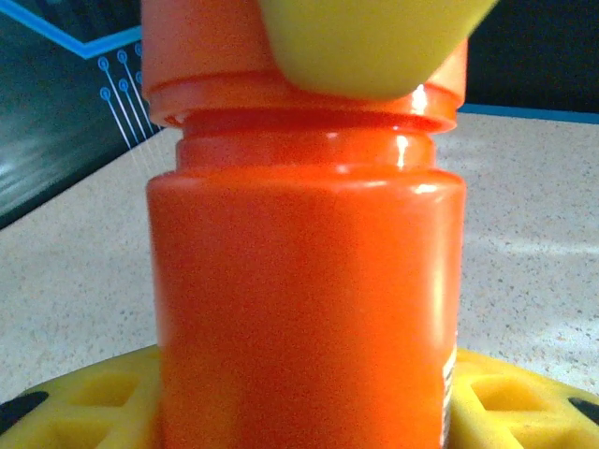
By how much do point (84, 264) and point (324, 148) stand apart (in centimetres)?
41.4

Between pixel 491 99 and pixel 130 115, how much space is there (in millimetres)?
598

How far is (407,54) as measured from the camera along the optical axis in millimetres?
38

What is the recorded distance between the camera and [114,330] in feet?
1.03

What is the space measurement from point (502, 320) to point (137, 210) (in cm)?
41.0

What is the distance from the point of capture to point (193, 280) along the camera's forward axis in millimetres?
48

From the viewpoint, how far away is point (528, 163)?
1.440 ft

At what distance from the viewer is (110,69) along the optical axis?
22.11 inches

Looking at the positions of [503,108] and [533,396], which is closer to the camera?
[533,396]

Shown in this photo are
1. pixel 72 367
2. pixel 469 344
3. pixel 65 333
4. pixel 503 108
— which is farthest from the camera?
pixel 503 108

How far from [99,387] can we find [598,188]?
1.597ft

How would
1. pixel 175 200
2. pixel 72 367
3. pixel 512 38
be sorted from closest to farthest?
pixel 175 200 → pixel 72 367 → pixel 512 38

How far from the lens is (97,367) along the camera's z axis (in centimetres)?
7.0

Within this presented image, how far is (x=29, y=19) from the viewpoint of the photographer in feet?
1.50

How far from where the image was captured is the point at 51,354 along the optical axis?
0.986 feet

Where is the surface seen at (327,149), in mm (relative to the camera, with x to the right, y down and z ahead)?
(4, -10, 47)

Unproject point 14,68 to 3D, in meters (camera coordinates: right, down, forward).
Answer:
(-0.357, -0.194, 0.452)

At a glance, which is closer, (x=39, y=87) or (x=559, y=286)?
(x=559, y=286)

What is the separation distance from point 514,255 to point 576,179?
15.8 centimetres

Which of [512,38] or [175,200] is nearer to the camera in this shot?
[175,200]

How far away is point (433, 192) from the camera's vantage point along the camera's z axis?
0.05m

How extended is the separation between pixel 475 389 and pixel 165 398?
0.05 meters

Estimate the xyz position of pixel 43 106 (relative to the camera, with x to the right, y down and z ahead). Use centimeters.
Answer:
(-34.7, -16.0, 48.9)
